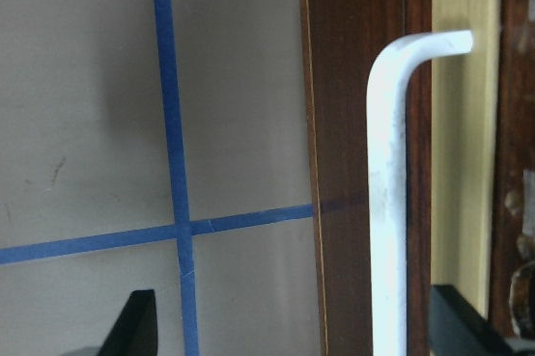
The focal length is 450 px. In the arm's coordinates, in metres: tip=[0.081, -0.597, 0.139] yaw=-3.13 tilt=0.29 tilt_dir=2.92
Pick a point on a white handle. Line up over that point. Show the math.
White handle: pixel (385, 192)
Where the gripper would land: (215, 187)
Gap right in the image ≈ 0.028 m
Gap up in the image ≈ 0.041 m
Image right, in the arm's axes = (cos(yaw), sin(yaw)) = (cos(-3.13), sin(-3.13)) = (-1.000, -0.012)
Image up, in the arm's axes = (-sin(yaw), cos(yaw)) = (0.012, -1.000)
Move = gap right · image right + gap up · image up = 0.028 · (-1.000, -0.012) + 0.041 · (0.012, -1.000) = (-0.028, -0.041) m
Goal = tip + move = (0.081, -0.597) + (-0.028, -0.041) = (0.053, -0.638) m
Distance to move = √((-0.028)² + (-0.041)²) = 0.050 m
Lined up before the move (within 0.02 m)? 0.050 ≥ 0.02, so no
